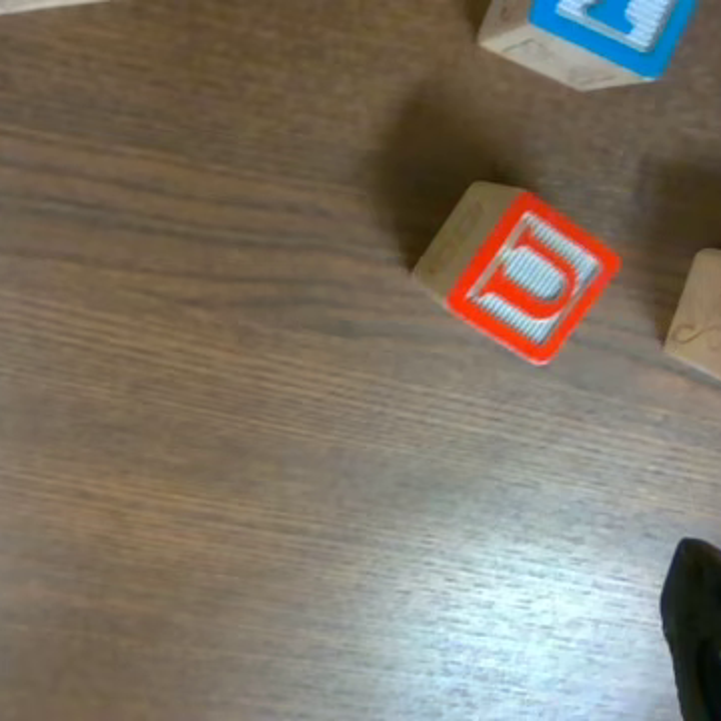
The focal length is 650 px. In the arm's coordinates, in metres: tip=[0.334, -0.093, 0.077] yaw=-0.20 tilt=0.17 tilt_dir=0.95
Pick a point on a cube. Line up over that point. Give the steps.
Cube: pixel (597, 43)
Going straight down, the gripper lands at: (278, 389)
Error right in the image: about 0.063 m
Error up in the image: about 0.083 m
Image right, in the arm's axes = (cos(yaw), sin(yaw)) = (cos(-0.20), sin(-0.20)) = (0.980, -0.199)
Image up, in the arm's axes = (-sin(yaw), cos(yaw)) = (0.199, 0.980)
Move = error right * image right + error up * image up = 0.063 * (0.980, -0.199) + 0.083 * (0.199, 0.980) = (0.078, 0.069) m
Goal = tip + move = (0.334, -0.093) + (0.078, 0.069) = (0.412, -0.024) m
Length of the move = sqrt(0.078^2 + 0.069^2) = 0.104 m
Lined up already (within 0.02 m)? 0.104 >= 0.02, so no
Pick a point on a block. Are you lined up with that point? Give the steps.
Block: pixel (517, 271)
Going straight down, the gripper lands at: (278, 389)
Error right in the image: about 0.051 m
Error up in the image: about 0.038 m
Image right, in the arm's axes = (cos(yaw), sin(yaw)) = (cos(-0.20), sin(-0.20)) = (0.980, -0.199)
Image up, in the arm's axes = (-sin(yaw), cos(yaw)) = (0.199, 0.980)
Move = error right * image right + error up * image up = 0.051 * (0.980, -0.199) + 0.038 * (0.199, 0.980) = (0.058, 0.027) m
Goal = tip + move = (0.334, -0.093) + (0.058, 0.027) = (0.392, -0.066) m
Length of the move = sqrt(0.058^2 + 0.027^2) = 0.064 m
Lined up (within 0.02 m)? 0.064 >= 0.02, so no
